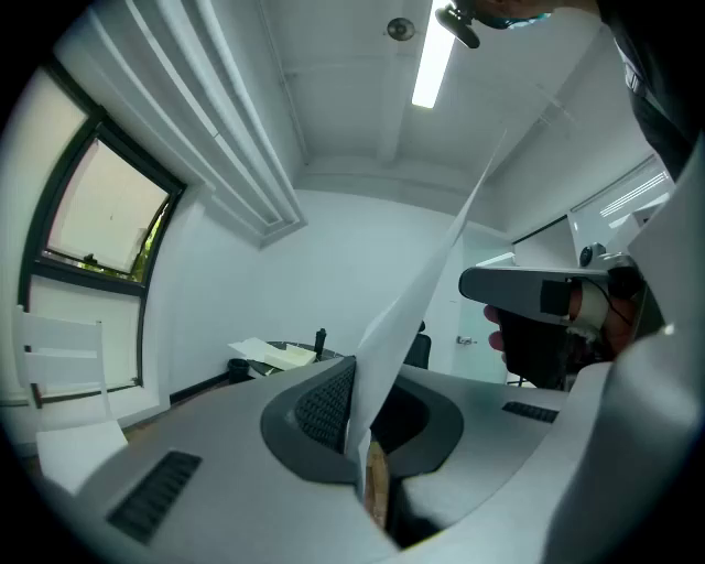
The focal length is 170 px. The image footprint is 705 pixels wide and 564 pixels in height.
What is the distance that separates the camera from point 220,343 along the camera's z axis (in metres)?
1.440

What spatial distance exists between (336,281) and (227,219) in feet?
4.216

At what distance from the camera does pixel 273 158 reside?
988mm

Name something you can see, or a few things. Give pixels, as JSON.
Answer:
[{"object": "paper", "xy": [430, 277]}]

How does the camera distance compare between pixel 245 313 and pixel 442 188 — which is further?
pixel 442 188

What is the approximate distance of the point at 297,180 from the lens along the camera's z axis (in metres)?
2.176

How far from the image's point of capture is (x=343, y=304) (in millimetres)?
1794

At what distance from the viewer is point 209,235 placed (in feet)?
3.795

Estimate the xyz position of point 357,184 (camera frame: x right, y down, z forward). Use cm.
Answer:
(8.5, -134.4, 214.2)

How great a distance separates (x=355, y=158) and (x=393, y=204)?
1.077m

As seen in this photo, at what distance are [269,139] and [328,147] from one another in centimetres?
106.4

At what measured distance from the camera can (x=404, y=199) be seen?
6.824 feet

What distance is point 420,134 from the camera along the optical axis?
5.717 ft

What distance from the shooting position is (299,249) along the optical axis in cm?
192.2

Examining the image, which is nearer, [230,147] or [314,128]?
[230,147]

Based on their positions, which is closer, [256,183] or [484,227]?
[256,183]

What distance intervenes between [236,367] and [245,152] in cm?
206.4

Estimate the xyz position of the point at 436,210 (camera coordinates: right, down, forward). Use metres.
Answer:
(1.164, -0.946, 2.028)
